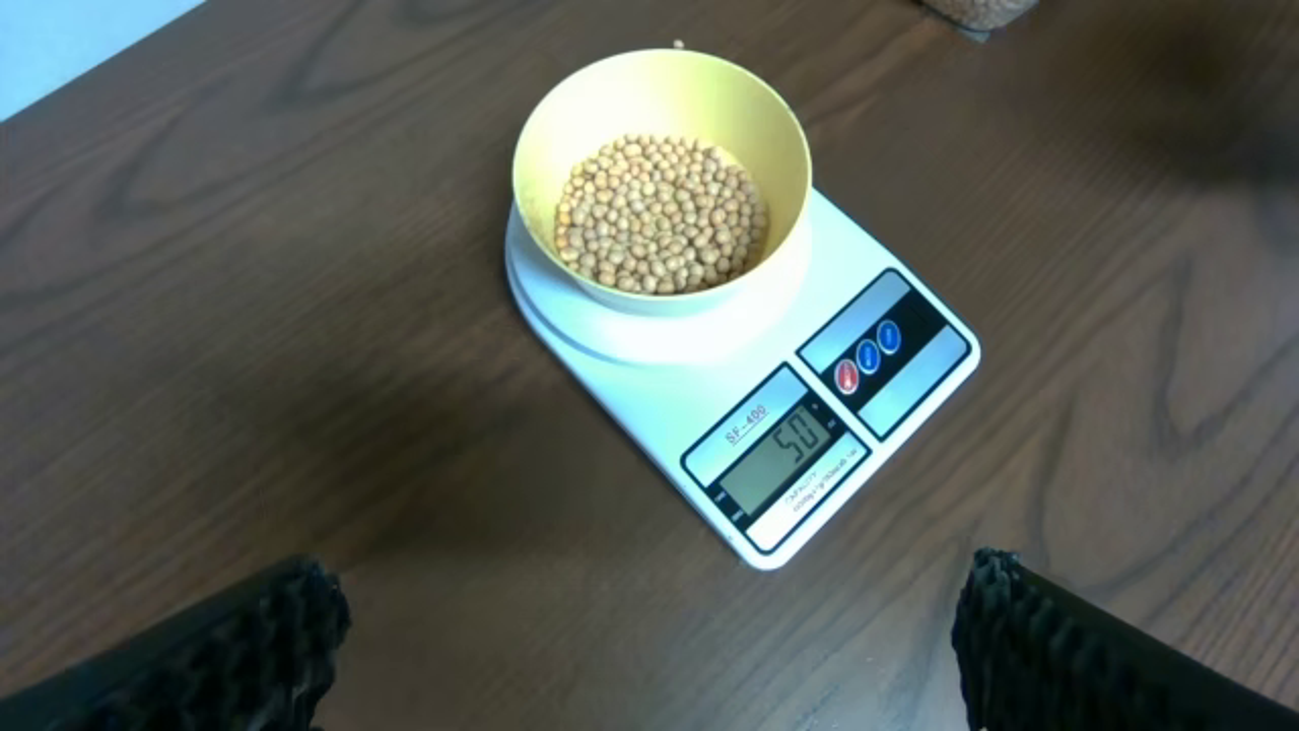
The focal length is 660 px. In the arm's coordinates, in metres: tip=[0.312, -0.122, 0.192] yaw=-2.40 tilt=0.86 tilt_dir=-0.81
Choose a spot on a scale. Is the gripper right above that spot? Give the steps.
Scale: pixel (924, 354)
Where the gripper would land: (658, 631)
Gap right in the image ≈ 0.121 m
Gap up in the image ≈ 0.119 m
Image right, in the arm's axes = (cos(yaw), sin(yaw)) = (cos(-2.40), sin(-2.40)) = (-0.737, -0.675)
Image up, in the arm's axes = (-sin(yaw), cos(yaw)) = (0.675, -0.737)
Move = gap right * image right + gap up * image up = 0.121 * (-0.737, -0.675) + 0.119 * (0.675, -0.737) = (-0.009, -0.169) m
Goal = tip + move = (0.312, -0.122) + (-0.009, -0.169) = (0.303, -0.291) m
Length of the move = sqrt((-0.009)^2 + (-0.169)^2) = 0.169 m
Lined up (within 0.02 m)? 0.169 >= 0.02, so no
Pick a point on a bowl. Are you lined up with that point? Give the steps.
Bowl: pixel (660, 126)
Where the gripper would land: (658, 631)
Gap right in the image ≈ 0.000 m
Gap up in the image ≈ 0.220 m
Image right, in the arm's axes = (cos(yaw), sin(yaw)) = (cos(-2.40), sin(-2.40)) = (-0.737, -0.675)
Image up, in the arm's axes = (-sin(yaw), cos(yaw)) = (0.675, -0.737)
Move = gap right * image right + gap up * image up = 0.000 * (-0.737, -0.675) + 0.220 * (0.675, -0.737) = (0.149, -0.162) m
Goal = tip + move = (0.312, -0.122) + (0.149, -0.162) = (0.461, -0.284) m
Length of the move = sqrt(0.149^2 + (-0.162)^2) = 0.220 m
Lined up (within 0.02 m)? 0.220 >= 0.02, so no
